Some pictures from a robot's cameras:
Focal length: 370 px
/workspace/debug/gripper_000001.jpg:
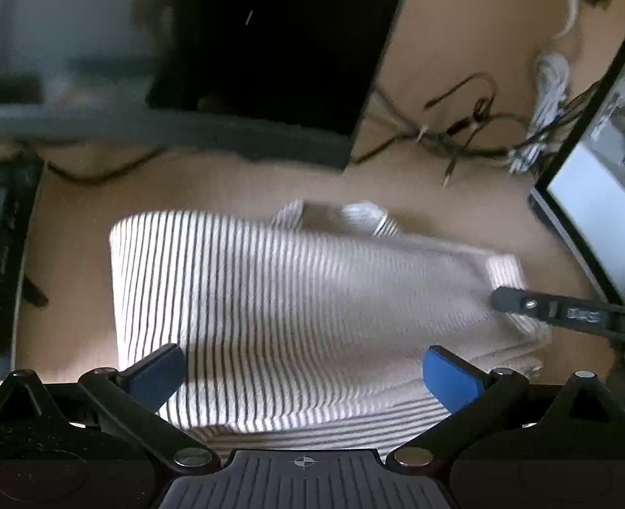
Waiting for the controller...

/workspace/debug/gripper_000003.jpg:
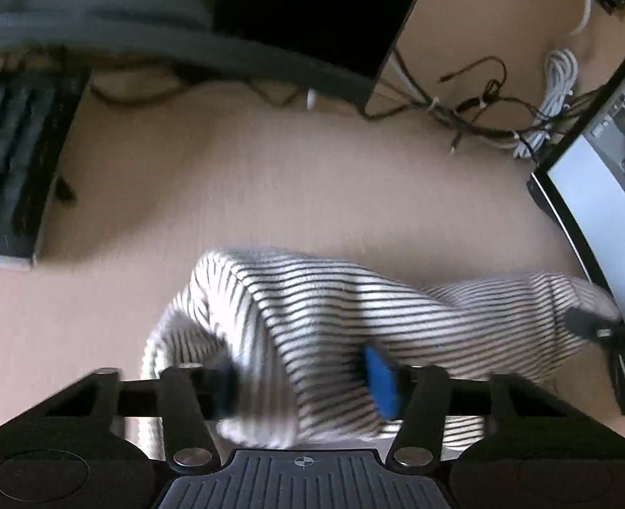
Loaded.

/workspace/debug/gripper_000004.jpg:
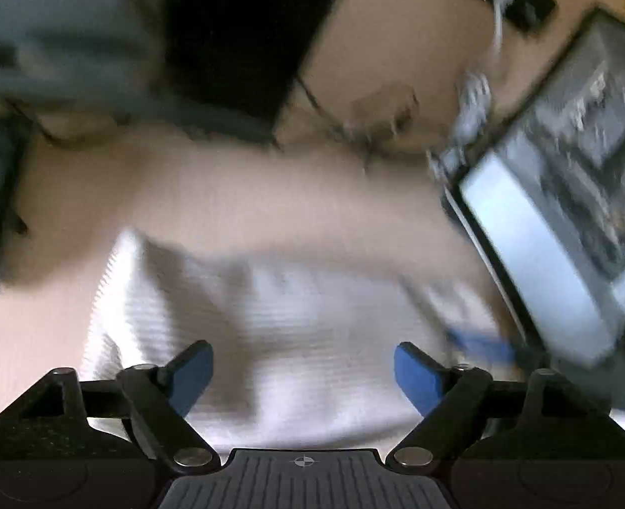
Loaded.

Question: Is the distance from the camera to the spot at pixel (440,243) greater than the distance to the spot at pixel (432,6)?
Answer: Yes

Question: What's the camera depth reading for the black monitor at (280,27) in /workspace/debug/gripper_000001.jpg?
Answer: ~0.140 meters

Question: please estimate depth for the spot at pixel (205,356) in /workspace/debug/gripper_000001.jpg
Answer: ~0.140 meters

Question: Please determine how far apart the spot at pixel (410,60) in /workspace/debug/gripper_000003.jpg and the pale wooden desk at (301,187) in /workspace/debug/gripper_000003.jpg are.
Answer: ~0.221 meters

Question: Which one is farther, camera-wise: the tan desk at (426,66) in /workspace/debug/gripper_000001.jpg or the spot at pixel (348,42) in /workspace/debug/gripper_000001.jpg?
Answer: The tan desk at (426,66) in /workspace/debug/gripper_000001.jpg

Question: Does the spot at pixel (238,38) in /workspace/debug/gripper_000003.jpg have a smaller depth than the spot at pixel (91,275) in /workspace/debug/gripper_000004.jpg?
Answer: Yes

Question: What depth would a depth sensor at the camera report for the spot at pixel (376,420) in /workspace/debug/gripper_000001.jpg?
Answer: ~0.157 meters

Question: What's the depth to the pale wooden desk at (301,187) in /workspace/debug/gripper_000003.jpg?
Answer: ~0.275 meters

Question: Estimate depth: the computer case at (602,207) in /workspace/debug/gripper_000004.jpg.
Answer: ~0.329 meters

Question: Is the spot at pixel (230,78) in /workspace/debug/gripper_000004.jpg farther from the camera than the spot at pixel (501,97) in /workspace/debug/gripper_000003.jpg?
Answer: No

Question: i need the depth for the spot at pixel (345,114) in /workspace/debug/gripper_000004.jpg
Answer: ~0.451 meters

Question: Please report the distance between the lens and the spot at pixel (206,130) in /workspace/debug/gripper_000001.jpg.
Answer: ~0.163 meters

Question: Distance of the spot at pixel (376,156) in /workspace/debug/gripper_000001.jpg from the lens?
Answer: ~0.375 meters

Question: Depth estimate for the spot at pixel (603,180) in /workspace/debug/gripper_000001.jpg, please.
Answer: ~0.338 meters

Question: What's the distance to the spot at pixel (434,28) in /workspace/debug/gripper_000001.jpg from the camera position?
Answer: ~0.320 meters

